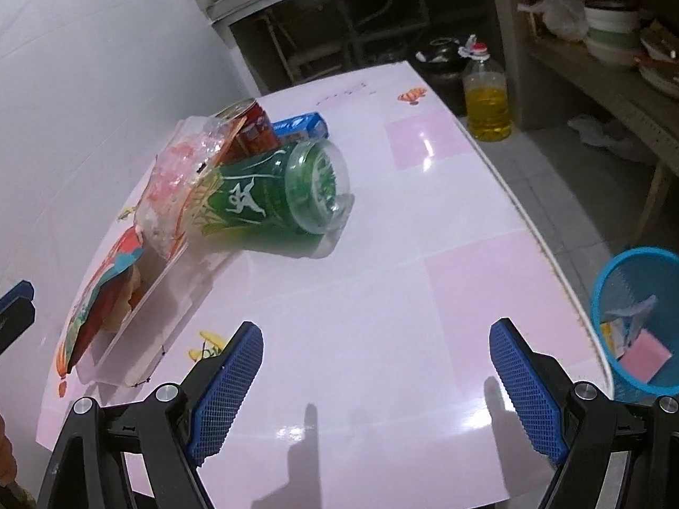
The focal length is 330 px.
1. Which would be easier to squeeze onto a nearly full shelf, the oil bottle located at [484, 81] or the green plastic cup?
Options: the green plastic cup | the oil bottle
the green plastic cup
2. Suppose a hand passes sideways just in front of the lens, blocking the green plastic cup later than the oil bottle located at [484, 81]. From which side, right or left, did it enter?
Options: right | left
right
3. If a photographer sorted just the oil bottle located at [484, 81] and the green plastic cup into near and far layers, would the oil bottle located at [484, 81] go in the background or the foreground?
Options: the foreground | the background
the background
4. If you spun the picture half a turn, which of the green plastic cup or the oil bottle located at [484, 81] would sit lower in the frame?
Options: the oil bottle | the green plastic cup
the oil bottle
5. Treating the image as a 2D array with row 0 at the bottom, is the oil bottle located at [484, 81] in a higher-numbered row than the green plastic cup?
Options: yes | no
yes
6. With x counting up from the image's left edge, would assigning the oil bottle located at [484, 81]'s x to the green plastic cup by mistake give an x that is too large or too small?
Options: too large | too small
too large
